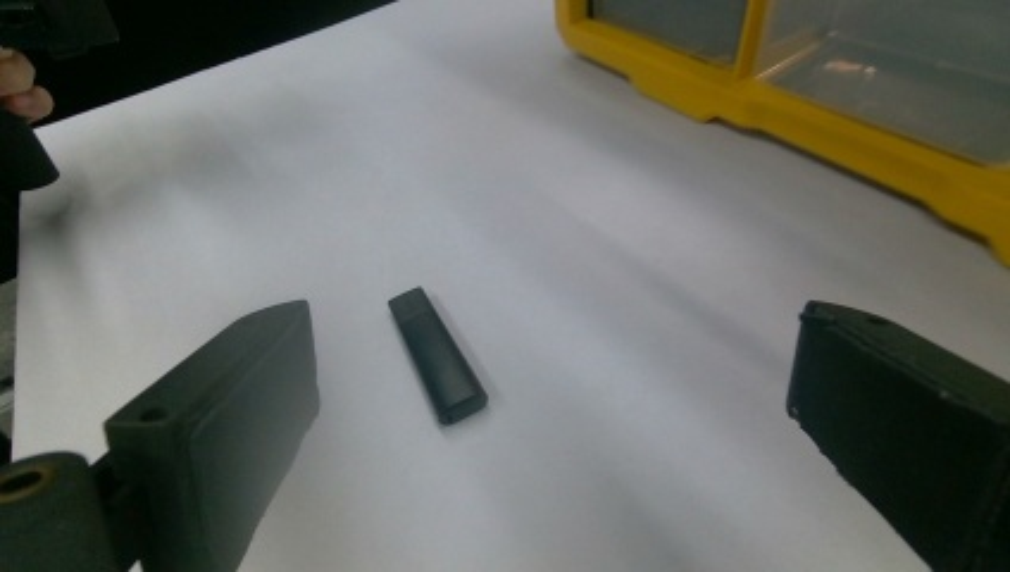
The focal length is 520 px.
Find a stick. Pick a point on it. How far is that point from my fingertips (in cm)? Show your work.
Where the fingertips would meet: at (545, 315), depth ≈ 11.2 cm
Stick: at (437, 356), depth ≈ 19.1 cm
Ahead = object depth - fingertip depth = 19.1 - 11.2 = 7.9 cm
Right of the fingertips ≈ -3.4 cm
Down from the fingertips ≈ 2.0 cm
Total distance = √(ahead² + right² + down²) = √(7.9² + (-3.4)² + 2.0²) = 8.8 cm
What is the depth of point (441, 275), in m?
0.23
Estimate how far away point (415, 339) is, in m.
0.20
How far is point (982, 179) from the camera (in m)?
0.19
